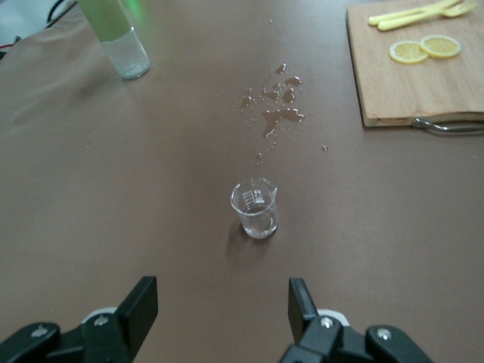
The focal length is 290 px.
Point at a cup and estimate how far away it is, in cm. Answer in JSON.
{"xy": [252, 198], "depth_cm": 35.7}
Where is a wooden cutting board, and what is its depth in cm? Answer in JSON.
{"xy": [434, 90], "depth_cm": 40.9}
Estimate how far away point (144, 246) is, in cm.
36.9
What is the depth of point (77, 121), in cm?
55.6
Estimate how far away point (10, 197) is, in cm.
46.8
